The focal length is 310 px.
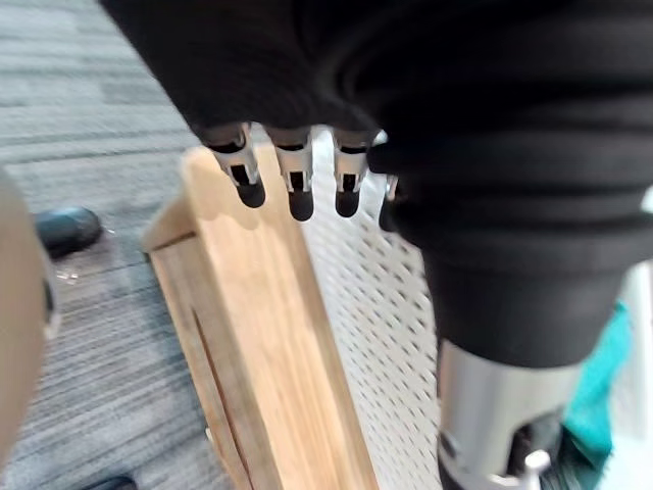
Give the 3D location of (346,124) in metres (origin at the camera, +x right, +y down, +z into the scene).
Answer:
(0.003, -0.037, 0.089)

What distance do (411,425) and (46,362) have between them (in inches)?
21.20

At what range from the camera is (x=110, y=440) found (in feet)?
1.62

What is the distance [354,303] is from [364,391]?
0.07 meters

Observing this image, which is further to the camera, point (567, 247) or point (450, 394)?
point (450, 394)

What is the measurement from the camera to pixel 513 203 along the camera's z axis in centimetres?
4.7

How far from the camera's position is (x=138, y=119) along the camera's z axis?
526 millimetres

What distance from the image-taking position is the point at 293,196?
17.0cm

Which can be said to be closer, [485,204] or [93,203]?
[485,204]

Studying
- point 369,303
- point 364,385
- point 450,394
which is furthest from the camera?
point 364,385

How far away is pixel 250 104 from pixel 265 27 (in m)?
0.03

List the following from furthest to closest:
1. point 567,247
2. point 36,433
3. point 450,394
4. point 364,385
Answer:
point 36,433, point 364,385, point 450,394, point 567,247

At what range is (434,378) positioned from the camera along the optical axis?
6.60 inches

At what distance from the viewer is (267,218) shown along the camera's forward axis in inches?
7.40

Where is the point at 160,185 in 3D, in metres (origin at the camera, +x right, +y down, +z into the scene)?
(-0.309, -0.121, 0.546)

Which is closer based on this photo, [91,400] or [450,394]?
[450,394]

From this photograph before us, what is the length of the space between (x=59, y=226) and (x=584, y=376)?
1.992ft

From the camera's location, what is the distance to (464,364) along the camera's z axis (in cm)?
6.0

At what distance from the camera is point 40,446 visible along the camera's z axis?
1.451ft

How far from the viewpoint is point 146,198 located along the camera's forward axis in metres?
0.53

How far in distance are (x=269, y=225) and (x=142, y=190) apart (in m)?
0.46

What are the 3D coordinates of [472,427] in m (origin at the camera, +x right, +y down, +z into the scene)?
(0.028, 0.035, 0.063)

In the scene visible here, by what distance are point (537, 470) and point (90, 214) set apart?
1.971 feet
